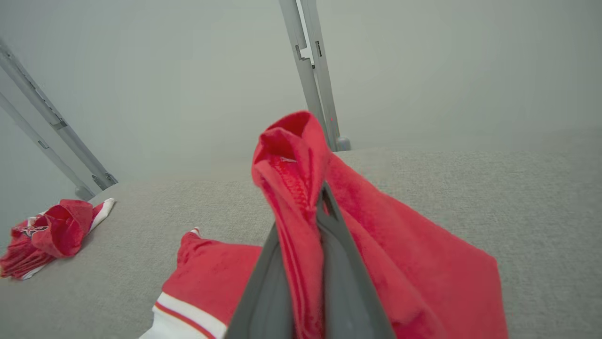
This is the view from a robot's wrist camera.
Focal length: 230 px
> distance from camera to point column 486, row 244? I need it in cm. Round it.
19 cm
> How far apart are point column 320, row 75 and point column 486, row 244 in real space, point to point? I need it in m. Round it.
0.53 m
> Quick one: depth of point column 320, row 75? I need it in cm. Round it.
61 cm
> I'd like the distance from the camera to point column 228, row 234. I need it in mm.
279 mm
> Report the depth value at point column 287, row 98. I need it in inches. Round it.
26 in
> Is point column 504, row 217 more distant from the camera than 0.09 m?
yep
